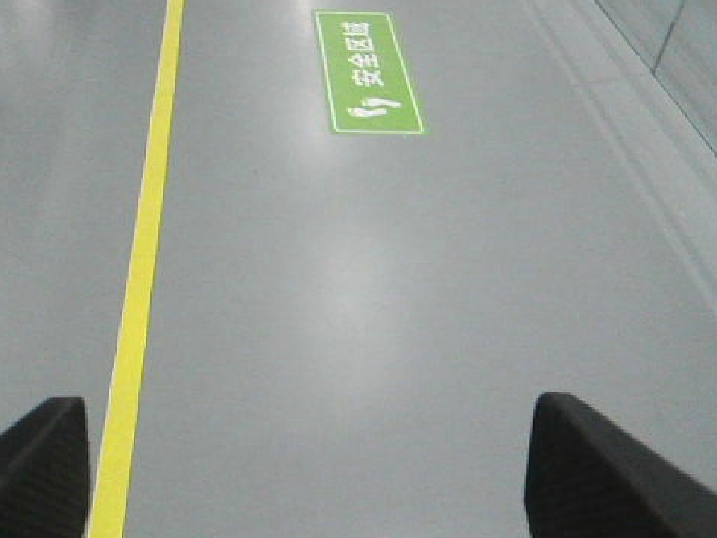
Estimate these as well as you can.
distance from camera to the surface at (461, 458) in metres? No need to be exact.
1.4 m
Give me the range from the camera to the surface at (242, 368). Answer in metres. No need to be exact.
1.4 m
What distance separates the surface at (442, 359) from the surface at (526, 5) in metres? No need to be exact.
1.8 m
